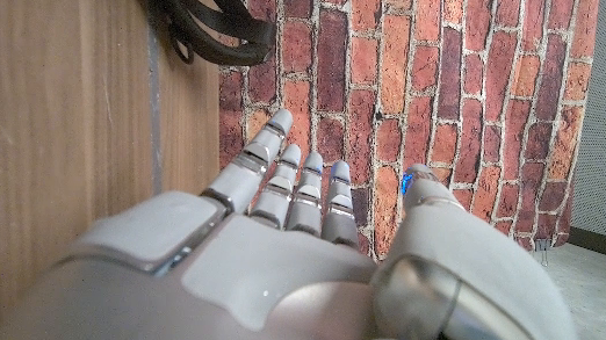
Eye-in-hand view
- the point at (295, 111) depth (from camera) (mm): 536
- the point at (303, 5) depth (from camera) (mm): 508
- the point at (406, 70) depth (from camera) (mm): 538
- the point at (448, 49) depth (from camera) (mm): 542
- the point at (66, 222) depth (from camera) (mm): 153
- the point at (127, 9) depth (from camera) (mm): 207
